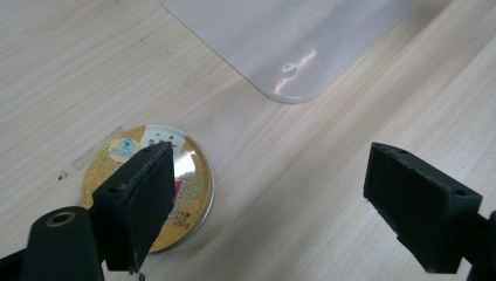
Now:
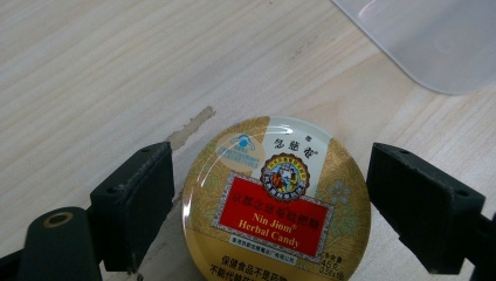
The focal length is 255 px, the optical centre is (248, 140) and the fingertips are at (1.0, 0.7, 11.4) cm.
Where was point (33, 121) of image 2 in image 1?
out of view
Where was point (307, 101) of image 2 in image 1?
[190, 117]
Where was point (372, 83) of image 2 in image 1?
[237, 100]
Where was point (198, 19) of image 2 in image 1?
[116, 67]
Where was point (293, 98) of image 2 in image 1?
[180, 116]
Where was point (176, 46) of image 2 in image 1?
[98, 87]
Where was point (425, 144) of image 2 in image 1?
[275, 138]
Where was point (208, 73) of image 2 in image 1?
[121, 103]
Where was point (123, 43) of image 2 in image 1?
[60, 88]
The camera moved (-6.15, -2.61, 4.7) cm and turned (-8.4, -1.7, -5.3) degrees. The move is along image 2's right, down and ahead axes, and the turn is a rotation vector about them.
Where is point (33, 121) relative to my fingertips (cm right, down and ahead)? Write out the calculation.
In image 1: out of view, so can't triangulate
Estimated depth ≈ 12.5 cm
Right of the camera ≈ -10.7 cm
Down from the camera ≈ -1.0 cm
From the fingertips = (right, down, depth) - fingertips = (-10.7, -1.0, 12.5) - (1.0, 0.7, 11.4) = (-11.7, -1.7, 1.1) cm
Between the fingers? no
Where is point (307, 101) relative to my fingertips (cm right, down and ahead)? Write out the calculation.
In image 1: (190, 117)
Lens distortion: small
Without the rotation = (190, 117) rotated by (8.4, 1.7, 5.3) degrees = (201, 74)
Disparity in x = 201 - 307 = -106 px
Pixels from centre = 201 - 248 = -47 px
Depth = (focal length * move right - pixels from centre * move ahead) / disparity = (255 * (-6.15) - (-47) * 4.7) / (-106) = (-1568.25 - (-220.9)) / (-106) = -1347.35 / (-106) = 12.7 cm
Right of the camera = (x - centre x) * depth / focal length = (307 - 248) * 12.7 / 255 = 2.9 cm
Down from the camera = (y - centre y) * depth / focal length = (101 - 140) * 12.7 / 255 = -1.9 cm
From the fingertips = (right, down, depth) - fingertips = (2.9, -1.9, 12.7) - (1.0, 0.7, 11.4) = (1.9, -2.6, 1.3) cm
Between the fingers? no
